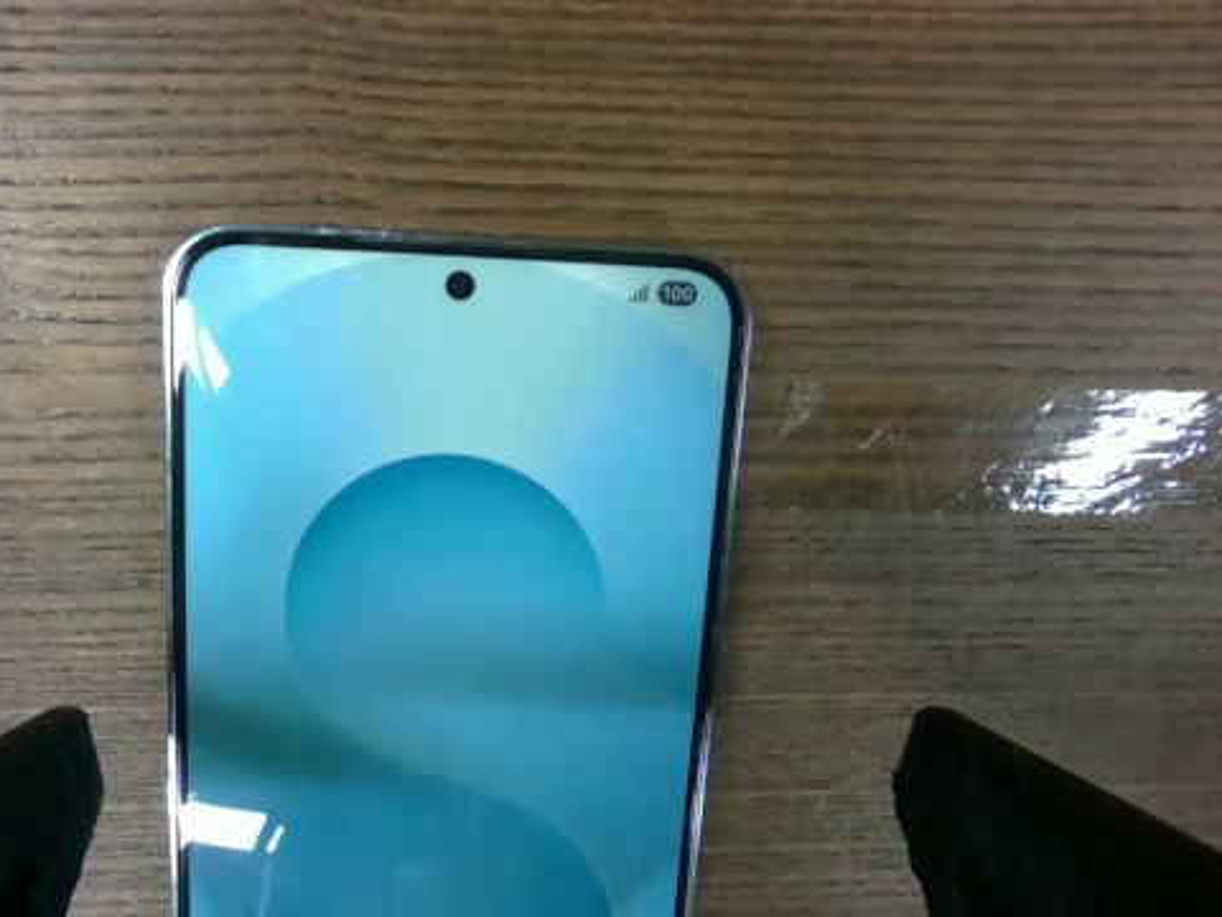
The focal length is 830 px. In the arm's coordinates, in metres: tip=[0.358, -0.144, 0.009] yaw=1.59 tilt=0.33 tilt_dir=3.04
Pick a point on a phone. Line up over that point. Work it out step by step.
Phone: pixel (451, 587)
Spot straight below the gripper: (495, 693)
Gap right in the picture: about -0.006 m
Gap up in the picture: about 0.015 m
Picture right, in the arm's axes = (cos(yaw), sin(yaw)) = (cos(1.59), sin(1.59)) = (-0.019, 1.000)
Picture up, in the arm's axes = (-sin(yaw), cos(yaw)) = (-1.000, -0.019)
Move = gap right * picture right + gap up * picture up = -0.006 * (-0.019, 1.000) + 0.015 * (-1.000, -0.019) = (-0.015, -0.006) m
Target = tip + move = (0.358, -0.144) + (-0.015, -0.006) = (0.343, -0.150) m
Distance to move = sqrt((-0.015)^2 + (-0.006)^2) = 0.016 m
Lined up before moving (within 0.02 m)? 0.016 < 0.02, so yes
